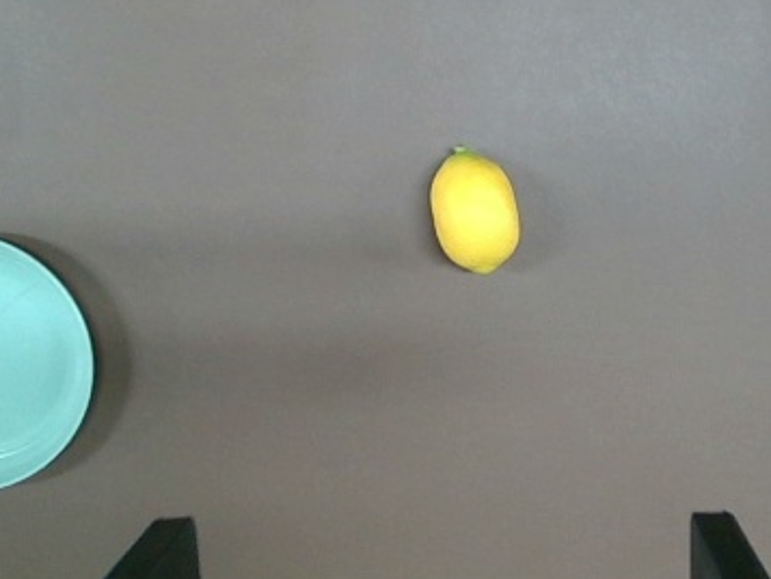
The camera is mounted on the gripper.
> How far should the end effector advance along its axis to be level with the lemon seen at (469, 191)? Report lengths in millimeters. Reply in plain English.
The gripper's remaining advance to be level with the lemon seen at (469, 191) is 422 mm.
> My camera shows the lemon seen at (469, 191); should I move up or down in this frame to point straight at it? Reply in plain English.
From the wrist cam's viewpoint, getting the tool on the lemon seen at (469, 191) means going up.
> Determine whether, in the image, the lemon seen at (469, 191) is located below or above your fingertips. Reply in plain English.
In the image, the lemon seen at (469, 191) is above the fingertips.
